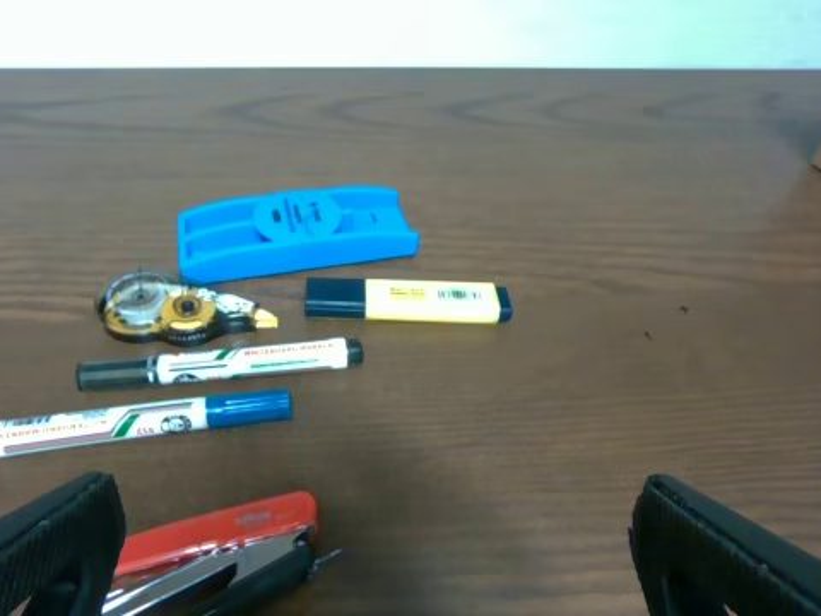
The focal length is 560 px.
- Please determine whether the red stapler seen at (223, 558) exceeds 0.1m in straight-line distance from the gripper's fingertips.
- yes
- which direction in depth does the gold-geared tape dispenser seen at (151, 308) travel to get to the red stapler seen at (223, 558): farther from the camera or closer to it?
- closer
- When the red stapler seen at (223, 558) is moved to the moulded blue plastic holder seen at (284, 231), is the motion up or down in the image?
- up
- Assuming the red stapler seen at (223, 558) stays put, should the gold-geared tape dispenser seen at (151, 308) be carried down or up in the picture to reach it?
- down
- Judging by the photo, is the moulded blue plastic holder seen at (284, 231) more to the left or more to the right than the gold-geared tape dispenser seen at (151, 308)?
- right
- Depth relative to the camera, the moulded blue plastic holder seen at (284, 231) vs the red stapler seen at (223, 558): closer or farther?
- farther
